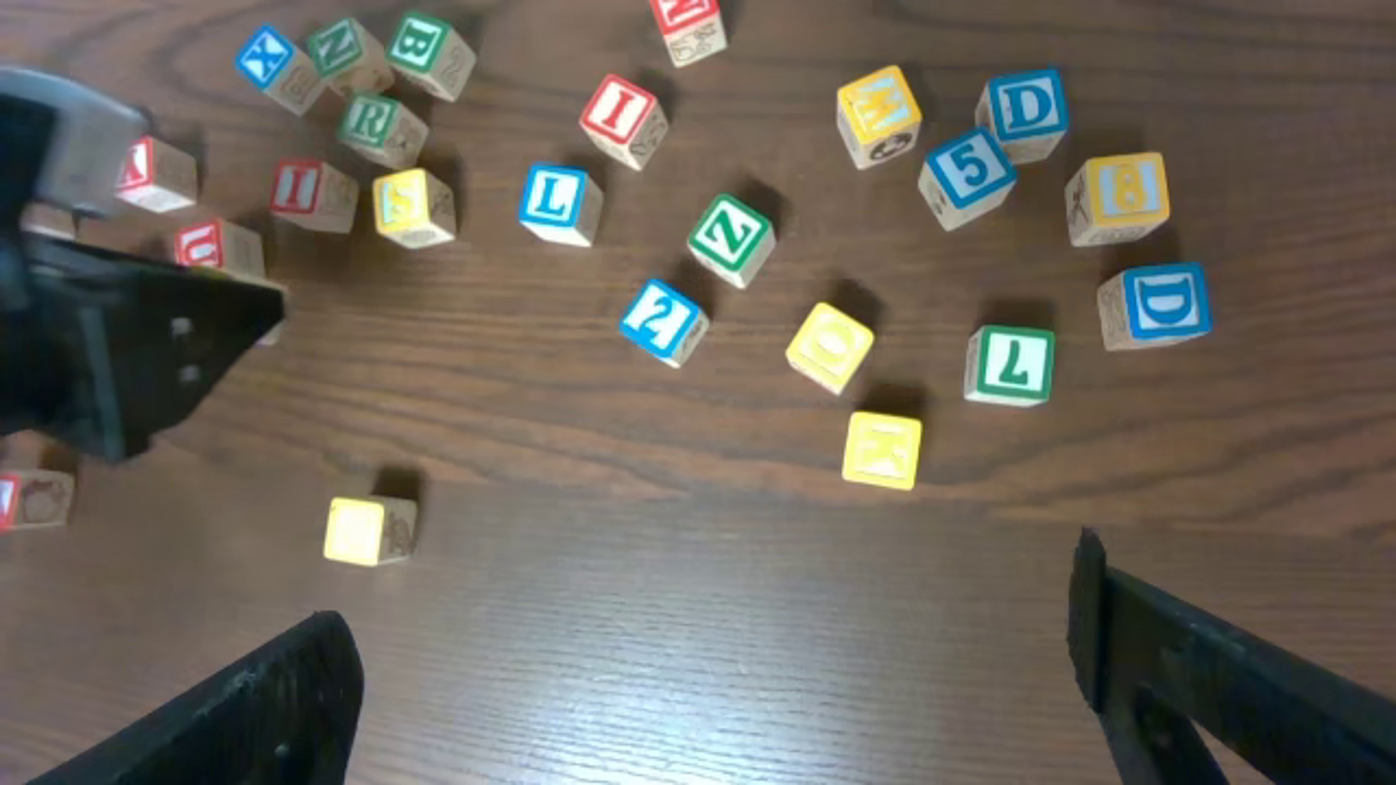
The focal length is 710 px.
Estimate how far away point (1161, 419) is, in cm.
31.6
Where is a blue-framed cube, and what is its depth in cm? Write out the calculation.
Location: (666, 323)
Endpoints: (632, 301), (696, 344)
Apparent span = sqrt((696 - 632)**2 + (344 - 301)**2) = 77 px
True span ~ 3.6 cm
Depth = focal length * true span / apparent span = 710 * 3.6 / 77 = 33.2 cm
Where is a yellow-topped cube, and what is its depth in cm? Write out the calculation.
Location: (415, 199)
Endpoints: (410, 171), (419, 247)
Apparent span = sqrt((419 - 410)**2 + (247 - 171)**2) = 77 px
True span ~ 3.9 cm
Depth = focal length * true span / apparent span = 710 * 3.9 / 77 = 36.0 cm
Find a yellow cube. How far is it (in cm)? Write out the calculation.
Location: (880, 454)
Endpoints: (846, 445), (917, 456)
Apparent span = sqrt((917 - 846)**2 + (456 - 445)**2) = 72 px
True span ~ 3.0 cm
Depth = focal length * true span / apparent span = 710 * 3.0 / 72 = 29.6 cm
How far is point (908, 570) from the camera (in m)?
0.329
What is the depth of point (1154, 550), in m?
0.311
